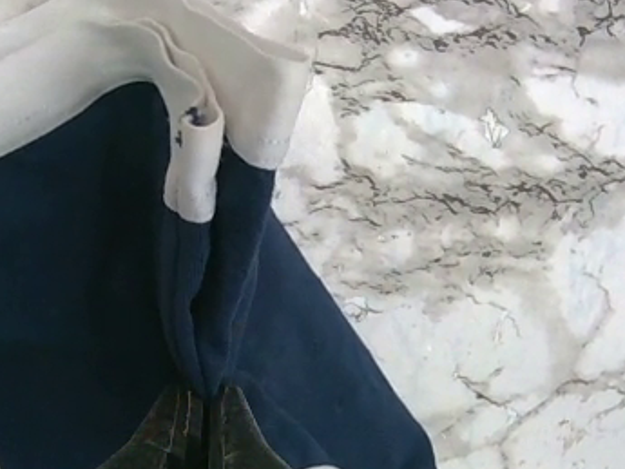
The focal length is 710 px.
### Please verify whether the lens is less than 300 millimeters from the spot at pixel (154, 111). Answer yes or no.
Yes

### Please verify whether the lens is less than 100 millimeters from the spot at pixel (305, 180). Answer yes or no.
No

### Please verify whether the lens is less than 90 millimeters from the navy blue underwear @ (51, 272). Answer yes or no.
No

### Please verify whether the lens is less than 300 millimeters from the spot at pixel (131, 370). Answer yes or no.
Yes

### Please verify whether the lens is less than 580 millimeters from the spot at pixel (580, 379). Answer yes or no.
Yes

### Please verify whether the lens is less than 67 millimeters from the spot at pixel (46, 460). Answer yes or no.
No

